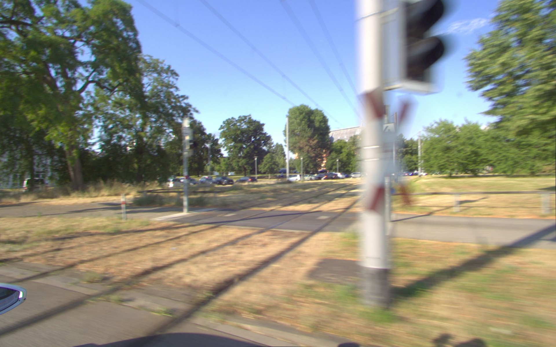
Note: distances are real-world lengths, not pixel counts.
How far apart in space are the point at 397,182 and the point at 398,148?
38 centimetres

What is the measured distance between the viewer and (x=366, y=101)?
2.88 metres

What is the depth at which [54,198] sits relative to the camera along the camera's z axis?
18.4m

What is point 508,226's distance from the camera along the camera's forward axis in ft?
24.8

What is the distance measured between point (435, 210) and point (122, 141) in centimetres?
2451

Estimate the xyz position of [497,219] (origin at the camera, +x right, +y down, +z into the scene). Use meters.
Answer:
(6.73, 1.20, 8.74)

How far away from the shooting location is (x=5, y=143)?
21.5 meters

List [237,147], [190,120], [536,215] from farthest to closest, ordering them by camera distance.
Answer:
1. [237,147]
2. [190,120]
3. [536,215]

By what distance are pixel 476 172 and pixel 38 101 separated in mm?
50695

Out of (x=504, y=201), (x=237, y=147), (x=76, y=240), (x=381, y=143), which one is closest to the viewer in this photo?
(x=381, y=143)

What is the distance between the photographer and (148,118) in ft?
79.6

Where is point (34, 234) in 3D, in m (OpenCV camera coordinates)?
(-6.48, 1.43, 7.56)

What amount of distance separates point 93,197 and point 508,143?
4460 cm

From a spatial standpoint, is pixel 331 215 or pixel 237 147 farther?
pixel 237 147

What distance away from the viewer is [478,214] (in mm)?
9292

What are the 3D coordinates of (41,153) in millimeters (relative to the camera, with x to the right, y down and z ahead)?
(-22220, -2276, 26688)

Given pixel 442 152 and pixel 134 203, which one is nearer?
pixel 134 203

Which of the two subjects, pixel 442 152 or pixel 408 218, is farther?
pixel 442 152

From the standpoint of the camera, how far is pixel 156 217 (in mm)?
10903

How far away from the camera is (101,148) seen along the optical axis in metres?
27.1

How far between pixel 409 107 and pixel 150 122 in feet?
85.6

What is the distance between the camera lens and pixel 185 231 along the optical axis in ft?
27.6

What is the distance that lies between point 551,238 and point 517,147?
117 feet
